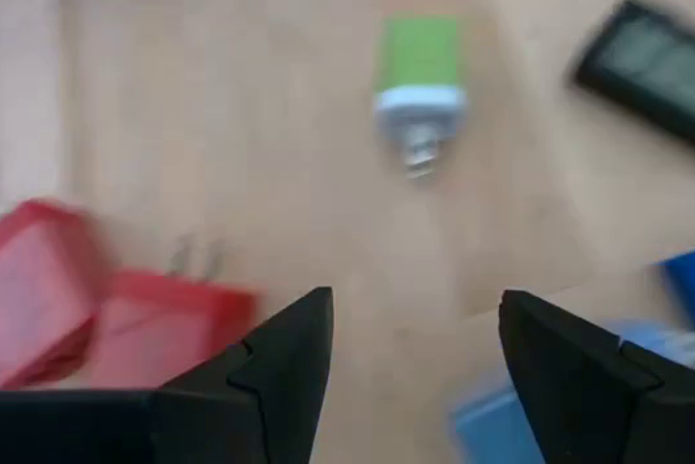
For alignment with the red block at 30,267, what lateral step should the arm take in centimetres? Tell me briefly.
13 cm left, more or less.
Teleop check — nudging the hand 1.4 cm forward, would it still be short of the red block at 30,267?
yep
